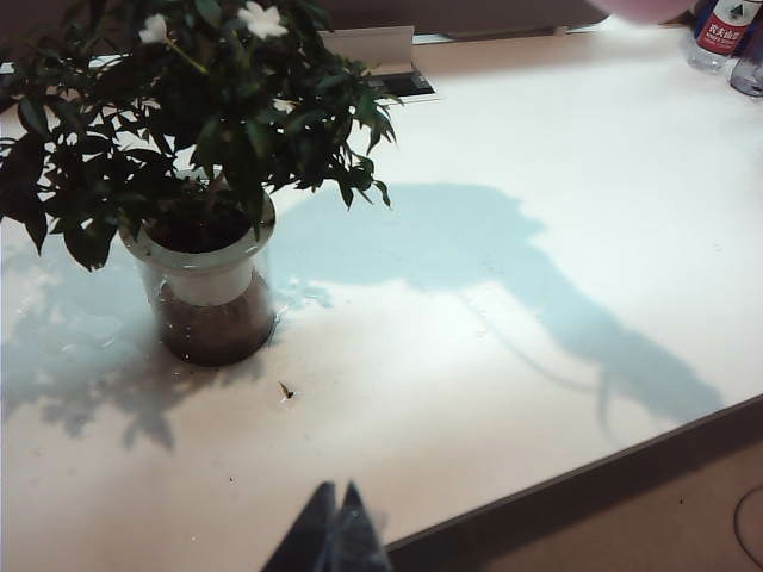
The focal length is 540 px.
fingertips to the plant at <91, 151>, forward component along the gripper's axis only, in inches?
9.9 in
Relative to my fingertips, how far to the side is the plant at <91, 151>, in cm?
Left by 16.9 cm
